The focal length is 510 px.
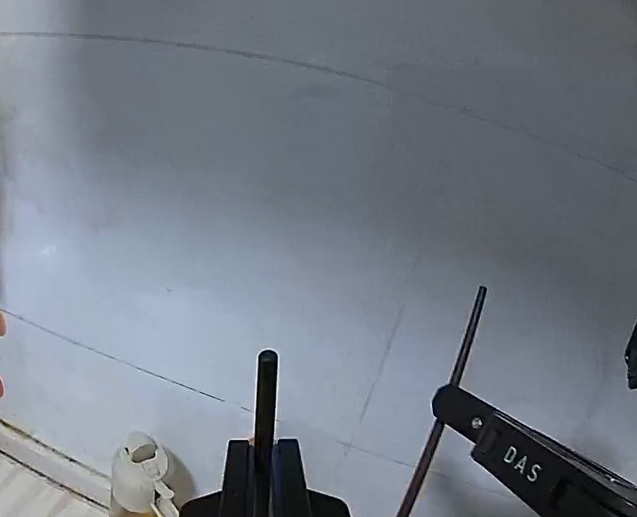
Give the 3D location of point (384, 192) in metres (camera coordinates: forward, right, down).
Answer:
(0.353, 0.047, -0.047)

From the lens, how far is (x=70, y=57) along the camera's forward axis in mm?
364

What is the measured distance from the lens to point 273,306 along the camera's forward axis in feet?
1.324

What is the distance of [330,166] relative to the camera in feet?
1.166

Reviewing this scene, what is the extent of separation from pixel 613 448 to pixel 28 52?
626mm

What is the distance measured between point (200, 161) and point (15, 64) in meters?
0.209

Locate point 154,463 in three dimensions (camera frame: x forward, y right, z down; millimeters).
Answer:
(428, -152, 192)

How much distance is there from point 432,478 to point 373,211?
0.253 m

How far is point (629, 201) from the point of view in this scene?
31.2 cm

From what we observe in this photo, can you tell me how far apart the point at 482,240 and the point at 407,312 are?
0.080 m

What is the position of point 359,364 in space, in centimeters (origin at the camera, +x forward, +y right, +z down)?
(40.4, 3.4, 8.5)

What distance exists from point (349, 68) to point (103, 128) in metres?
0.204

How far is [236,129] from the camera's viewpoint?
1.182ft

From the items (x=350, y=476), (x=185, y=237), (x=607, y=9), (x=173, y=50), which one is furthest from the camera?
(x=350, y=476)

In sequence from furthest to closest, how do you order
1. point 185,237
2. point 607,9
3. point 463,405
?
1. point 185,237
2. point 607,9
3. point 463,405

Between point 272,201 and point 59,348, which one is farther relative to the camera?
point 59,348

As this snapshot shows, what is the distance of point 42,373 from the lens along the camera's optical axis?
0.500 m

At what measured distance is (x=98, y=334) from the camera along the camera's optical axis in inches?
18.03

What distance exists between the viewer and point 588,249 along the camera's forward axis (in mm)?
331

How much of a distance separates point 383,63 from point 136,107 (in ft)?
0.629

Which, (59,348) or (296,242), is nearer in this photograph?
(296,242)

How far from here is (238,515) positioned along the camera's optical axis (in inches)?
3.34

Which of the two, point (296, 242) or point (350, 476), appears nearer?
point (296, 242)
